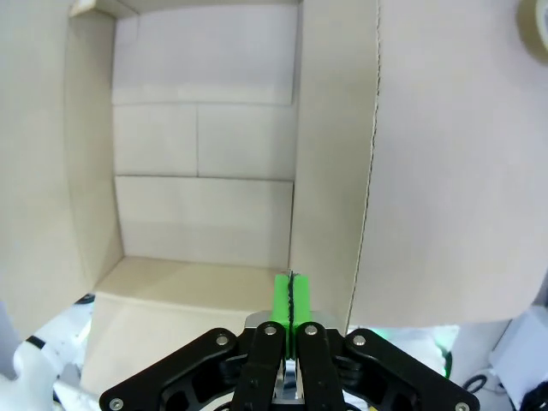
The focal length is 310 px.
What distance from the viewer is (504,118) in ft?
1.09

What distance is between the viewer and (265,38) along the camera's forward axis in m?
0.33

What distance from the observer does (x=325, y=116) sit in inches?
9.86

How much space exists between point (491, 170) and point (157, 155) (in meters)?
0.46

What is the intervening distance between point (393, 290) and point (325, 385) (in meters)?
0.39

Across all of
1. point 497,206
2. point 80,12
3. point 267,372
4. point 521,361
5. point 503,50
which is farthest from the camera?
point 521,361

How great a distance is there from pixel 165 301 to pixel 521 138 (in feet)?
1.73

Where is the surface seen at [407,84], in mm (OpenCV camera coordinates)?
(161, -156, 333)

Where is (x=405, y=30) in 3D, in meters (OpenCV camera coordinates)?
(0.160, -0.222, 0.310)

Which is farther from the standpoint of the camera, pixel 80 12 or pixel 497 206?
pixel 497 206

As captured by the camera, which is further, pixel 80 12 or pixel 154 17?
pixel 154 17

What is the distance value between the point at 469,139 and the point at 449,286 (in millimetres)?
221

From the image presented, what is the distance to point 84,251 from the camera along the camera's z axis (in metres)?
0.33

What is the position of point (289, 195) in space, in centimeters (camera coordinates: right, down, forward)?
(1.9, -2.1, 38.8)

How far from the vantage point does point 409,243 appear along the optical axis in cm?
39.9

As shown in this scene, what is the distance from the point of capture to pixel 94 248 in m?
0.35

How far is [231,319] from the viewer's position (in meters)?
0.33

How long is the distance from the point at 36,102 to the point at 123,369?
0.30 m

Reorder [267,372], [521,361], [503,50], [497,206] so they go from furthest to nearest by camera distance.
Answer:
[521,361] → [497,206] → [503,50] → [267,372]

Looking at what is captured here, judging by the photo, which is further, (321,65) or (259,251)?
(259,251)

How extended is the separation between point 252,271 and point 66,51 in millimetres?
359

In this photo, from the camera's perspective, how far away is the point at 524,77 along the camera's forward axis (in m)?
0.31

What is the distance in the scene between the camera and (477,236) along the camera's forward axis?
0.39m
